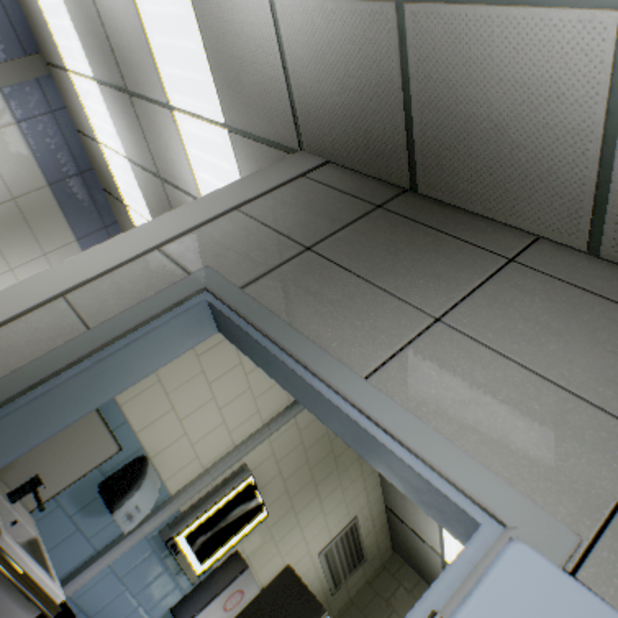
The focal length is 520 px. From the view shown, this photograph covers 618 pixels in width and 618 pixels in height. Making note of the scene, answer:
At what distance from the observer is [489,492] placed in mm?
1429

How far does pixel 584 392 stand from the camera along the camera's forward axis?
1.62 m

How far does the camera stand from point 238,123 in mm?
3921

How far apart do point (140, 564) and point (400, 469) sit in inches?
113

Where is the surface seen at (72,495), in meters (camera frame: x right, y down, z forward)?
(-1.31, 1.03, 3.26)

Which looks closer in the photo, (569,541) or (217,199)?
(569,541)

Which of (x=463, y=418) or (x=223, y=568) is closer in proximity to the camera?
(x=463, y=418)

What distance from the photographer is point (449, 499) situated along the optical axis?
1.47 m

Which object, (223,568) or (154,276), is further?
(223,568)

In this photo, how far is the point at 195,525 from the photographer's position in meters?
3.88

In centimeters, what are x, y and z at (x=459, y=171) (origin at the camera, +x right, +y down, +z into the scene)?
(73, -67, 241)

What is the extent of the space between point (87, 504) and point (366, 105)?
2.79m

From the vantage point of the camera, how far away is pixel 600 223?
1.98m

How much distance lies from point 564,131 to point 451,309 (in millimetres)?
813

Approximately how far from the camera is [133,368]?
7.58 feet

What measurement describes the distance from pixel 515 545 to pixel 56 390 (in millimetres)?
1705

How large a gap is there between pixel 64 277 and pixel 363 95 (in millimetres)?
1765

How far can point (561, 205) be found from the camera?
207 cm

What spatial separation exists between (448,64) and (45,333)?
2.10 metres

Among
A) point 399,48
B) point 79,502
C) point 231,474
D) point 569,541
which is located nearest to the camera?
point 569,541

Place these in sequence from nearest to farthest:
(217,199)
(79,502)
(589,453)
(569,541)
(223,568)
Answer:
(569,541)
(589,453)
(217,199)
(79,502)
(223,568)

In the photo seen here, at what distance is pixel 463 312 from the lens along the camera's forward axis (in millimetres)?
2001

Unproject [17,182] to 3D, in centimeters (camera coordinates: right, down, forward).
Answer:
(-425, -191, 799)
